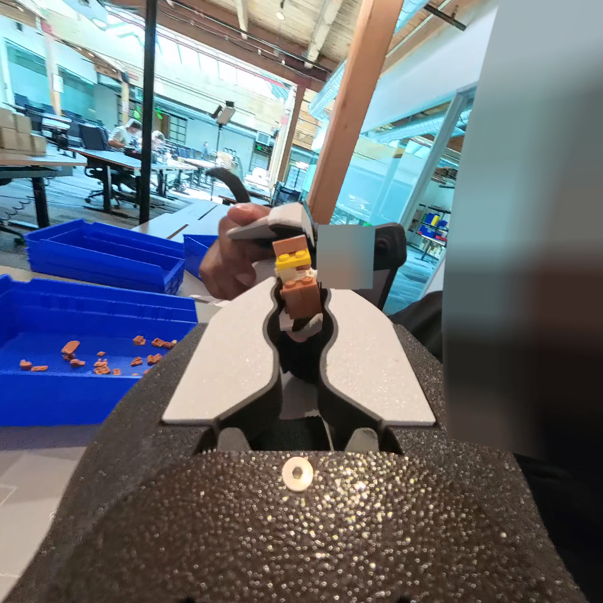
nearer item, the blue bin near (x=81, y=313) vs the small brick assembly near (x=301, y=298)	The small brick assembly
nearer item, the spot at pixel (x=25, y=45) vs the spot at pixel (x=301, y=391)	The spot at pixel (x=301, y=391)
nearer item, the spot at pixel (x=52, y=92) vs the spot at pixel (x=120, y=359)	The spot at pixel (x=120, y=359)
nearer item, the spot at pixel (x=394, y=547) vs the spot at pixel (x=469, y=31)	The spot at pixel (x=394, y=547)
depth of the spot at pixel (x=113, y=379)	297 millimeters
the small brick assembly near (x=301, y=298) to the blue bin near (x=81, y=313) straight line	510 millimeters
